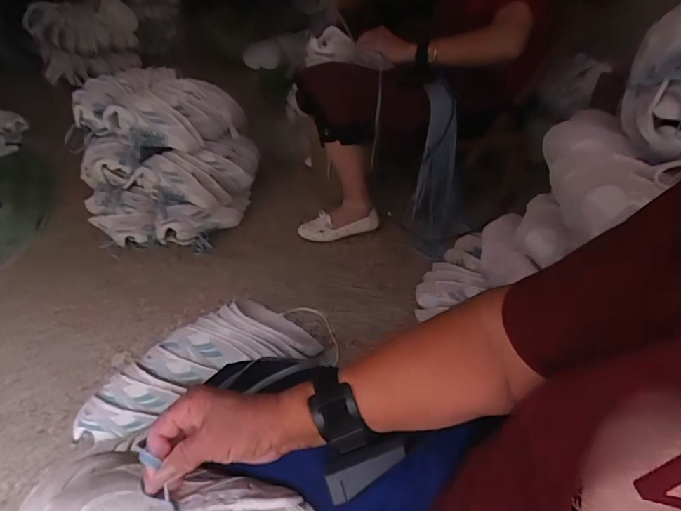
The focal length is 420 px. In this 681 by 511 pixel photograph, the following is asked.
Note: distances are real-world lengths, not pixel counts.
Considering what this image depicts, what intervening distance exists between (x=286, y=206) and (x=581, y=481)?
1.250m

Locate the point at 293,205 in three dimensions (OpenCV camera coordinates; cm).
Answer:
(-15.6, -16.5, 138.4)

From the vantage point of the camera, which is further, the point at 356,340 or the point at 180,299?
the point at 180,299

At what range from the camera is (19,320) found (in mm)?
1049

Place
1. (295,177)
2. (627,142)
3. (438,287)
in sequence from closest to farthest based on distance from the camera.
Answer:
(627,142)
(438,287)
(295,177)

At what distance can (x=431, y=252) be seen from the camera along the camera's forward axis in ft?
3.935

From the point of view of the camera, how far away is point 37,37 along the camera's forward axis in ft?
6.831

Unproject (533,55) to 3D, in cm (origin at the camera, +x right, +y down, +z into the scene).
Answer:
(50.9, -52.8, 110.9)

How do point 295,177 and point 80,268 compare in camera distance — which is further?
point 295,177

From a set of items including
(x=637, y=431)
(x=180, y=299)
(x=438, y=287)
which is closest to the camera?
(x=637, y=431)

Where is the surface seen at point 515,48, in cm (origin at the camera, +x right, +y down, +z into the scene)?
(43.0, -50.9, 103.0)

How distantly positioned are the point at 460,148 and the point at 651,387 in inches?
39.01

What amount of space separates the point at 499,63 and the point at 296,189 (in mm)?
714

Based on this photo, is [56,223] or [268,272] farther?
[56,223]

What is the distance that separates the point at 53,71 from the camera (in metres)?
2.173

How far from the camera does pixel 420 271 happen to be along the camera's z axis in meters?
1.148

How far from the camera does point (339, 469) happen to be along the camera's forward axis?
332 millimetres

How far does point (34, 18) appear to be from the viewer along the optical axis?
2.037 m

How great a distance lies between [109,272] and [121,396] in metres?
0.536

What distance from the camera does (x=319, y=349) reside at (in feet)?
3.001

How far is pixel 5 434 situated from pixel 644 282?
1088mm

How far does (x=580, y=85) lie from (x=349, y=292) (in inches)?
35.24

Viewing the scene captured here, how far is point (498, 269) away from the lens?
0.821 meters
